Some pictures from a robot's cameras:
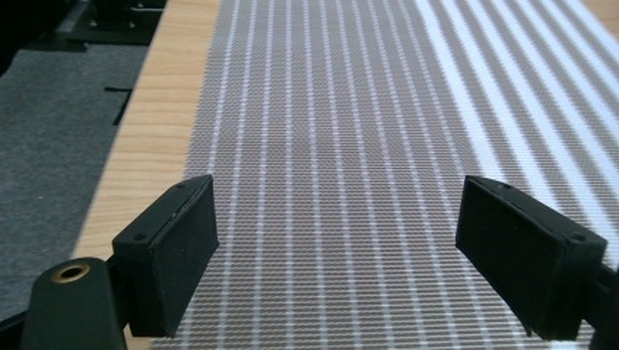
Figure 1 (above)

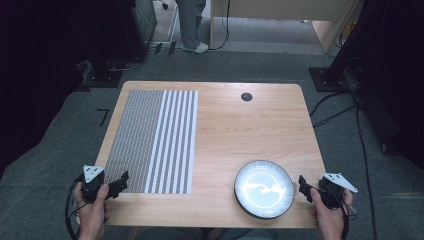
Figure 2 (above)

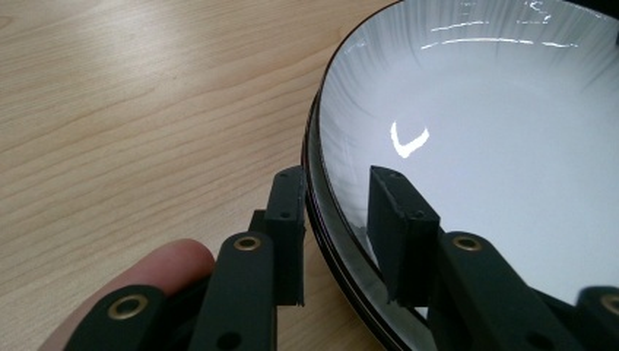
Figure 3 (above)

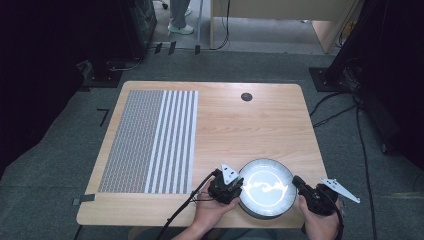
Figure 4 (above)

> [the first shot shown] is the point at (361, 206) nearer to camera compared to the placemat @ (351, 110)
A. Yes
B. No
A
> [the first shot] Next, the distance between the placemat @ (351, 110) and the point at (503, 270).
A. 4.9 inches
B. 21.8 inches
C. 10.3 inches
A
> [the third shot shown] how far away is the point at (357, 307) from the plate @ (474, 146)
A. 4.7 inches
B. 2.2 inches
A
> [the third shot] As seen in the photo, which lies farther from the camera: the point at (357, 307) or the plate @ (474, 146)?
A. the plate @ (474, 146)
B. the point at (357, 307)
A
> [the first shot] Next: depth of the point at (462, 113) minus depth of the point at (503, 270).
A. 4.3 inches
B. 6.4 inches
A
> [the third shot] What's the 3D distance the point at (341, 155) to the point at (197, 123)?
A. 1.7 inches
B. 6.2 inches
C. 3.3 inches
C
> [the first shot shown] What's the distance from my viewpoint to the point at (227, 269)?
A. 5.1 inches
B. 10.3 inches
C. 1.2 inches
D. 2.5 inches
A
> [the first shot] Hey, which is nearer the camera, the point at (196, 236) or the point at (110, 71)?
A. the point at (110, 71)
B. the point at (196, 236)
B
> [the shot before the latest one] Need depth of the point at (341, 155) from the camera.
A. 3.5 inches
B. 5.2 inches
B
